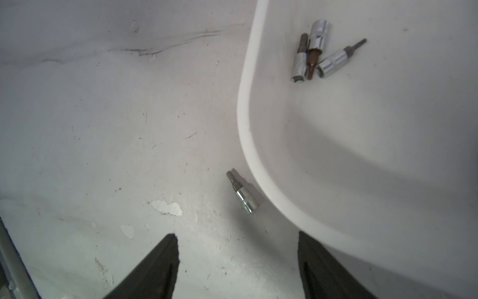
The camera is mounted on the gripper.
**Question:** What do the fingertips have to move, sideways, up/down and forward/back, to reach the plain white plastic storage box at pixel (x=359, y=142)?
[A] 82 millimeters to the left, 40 millimeters down and 39 millimeters forward
[B] 82 millimeters to the right, 40 millimeters down and 39 millimeters forward
[C] 82 millimeters to the right, 40 millimeters up and 39 millimeters forward
[D] 82 millimeters to the left, 40 millimeters up and 39 millimeters forward
**Answer:** C

